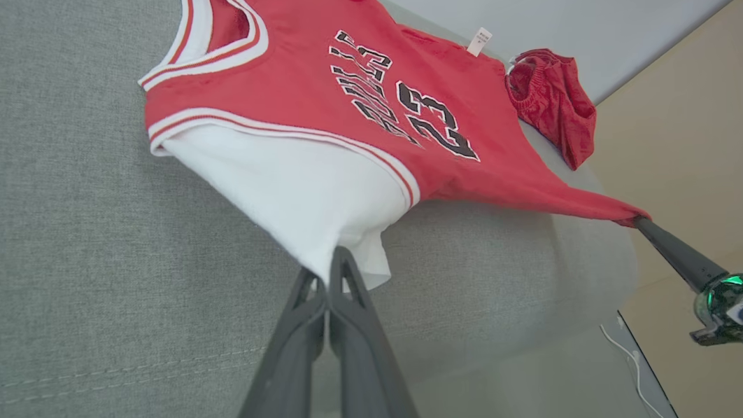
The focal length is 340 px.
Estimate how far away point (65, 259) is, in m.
0.15
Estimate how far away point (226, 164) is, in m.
0.14
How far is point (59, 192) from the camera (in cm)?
15.7
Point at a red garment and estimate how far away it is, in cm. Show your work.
Pixel: (549, 99)
Endpoints: (530, 51), (579, 165)
Size in pixels = √((579 − 530)² + (165 − 51)²) = 124 px
True size ≈ 17.6 cm
Depth = focal length × true size ÷ size in pixels = 340 × 17.6 ÷ 124 = 48.3 cm
